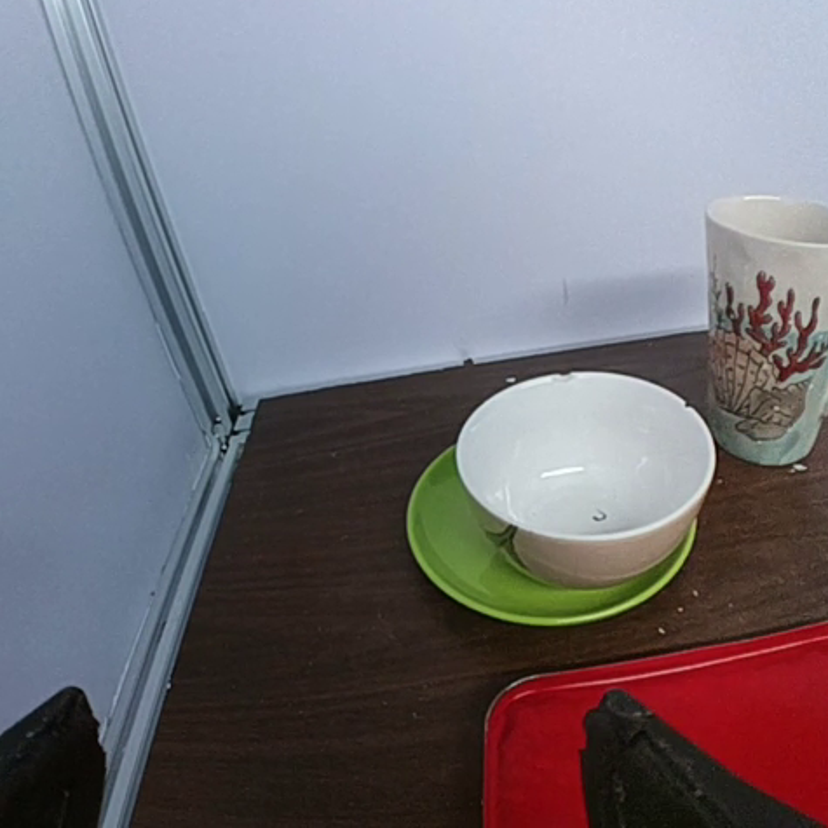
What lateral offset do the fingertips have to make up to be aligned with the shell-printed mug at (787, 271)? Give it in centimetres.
20.9 centimetres right

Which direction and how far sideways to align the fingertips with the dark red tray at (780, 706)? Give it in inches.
7.1 inches right

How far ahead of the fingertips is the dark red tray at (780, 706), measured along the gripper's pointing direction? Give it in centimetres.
4.9 centimetres

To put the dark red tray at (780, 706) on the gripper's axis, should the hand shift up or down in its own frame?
down

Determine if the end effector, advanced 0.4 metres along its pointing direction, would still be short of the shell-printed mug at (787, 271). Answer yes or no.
no

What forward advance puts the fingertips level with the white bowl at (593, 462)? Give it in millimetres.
190 millimetres

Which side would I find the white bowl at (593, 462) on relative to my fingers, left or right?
right

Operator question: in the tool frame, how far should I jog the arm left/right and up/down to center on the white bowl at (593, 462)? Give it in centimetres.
13.2 centimetres right and 4.8 centimetres down

